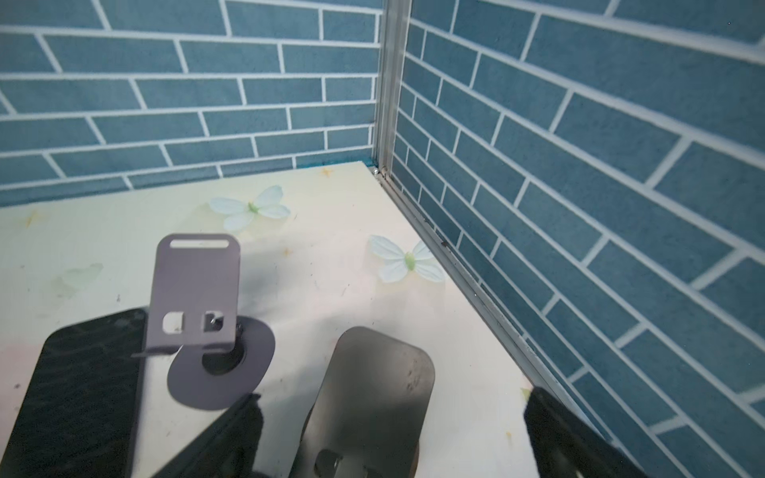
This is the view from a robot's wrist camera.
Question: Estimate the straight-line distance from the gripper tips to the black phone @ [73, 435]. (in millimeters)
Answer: approximately 260 mm

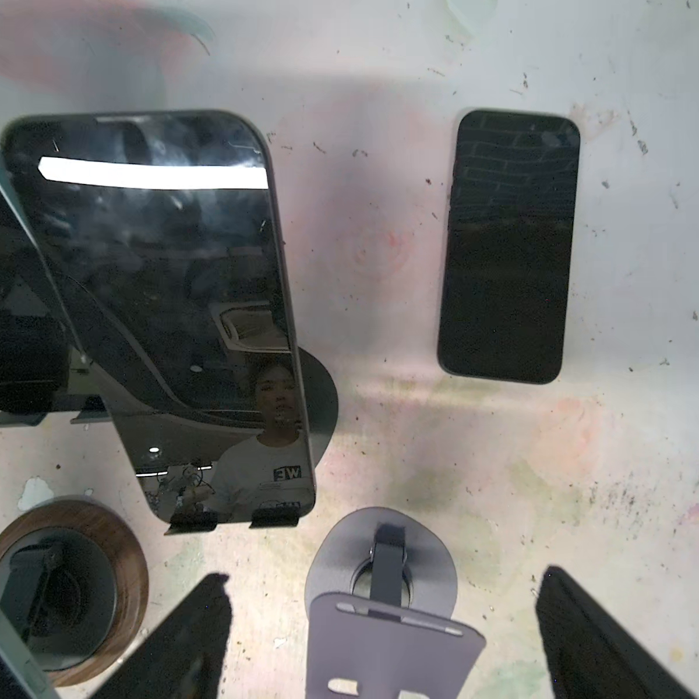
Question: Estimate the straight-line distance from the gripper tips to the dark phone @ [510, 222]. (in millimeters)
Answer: approximately 204 mm

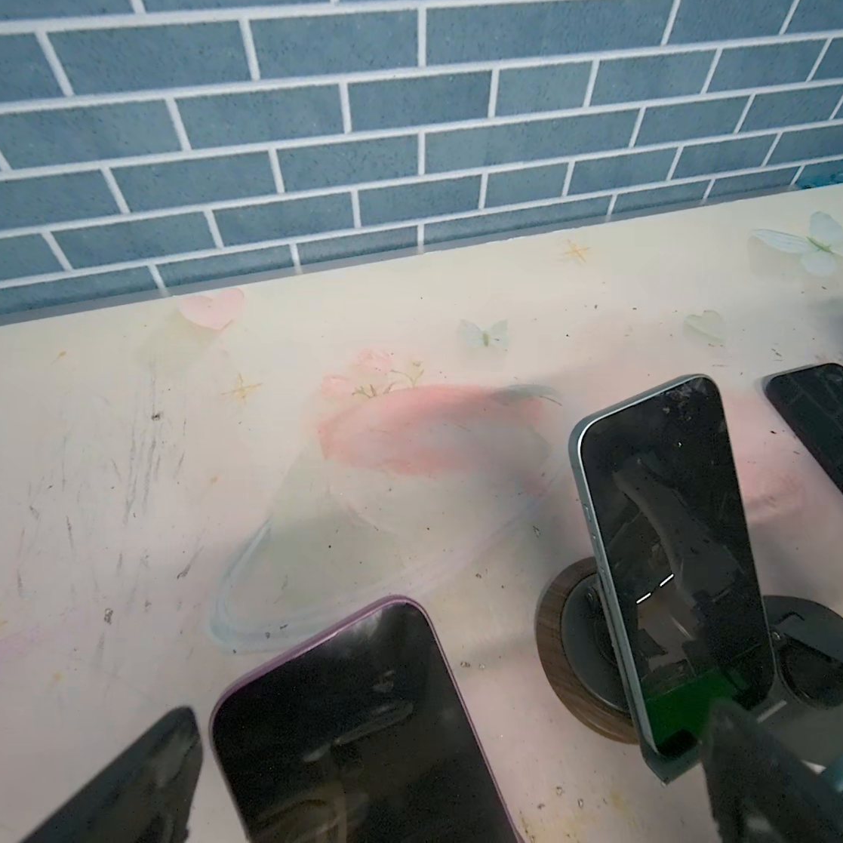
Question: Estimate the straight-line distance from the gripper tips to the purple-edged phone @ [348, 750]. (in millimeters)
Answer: approximately 78 mm

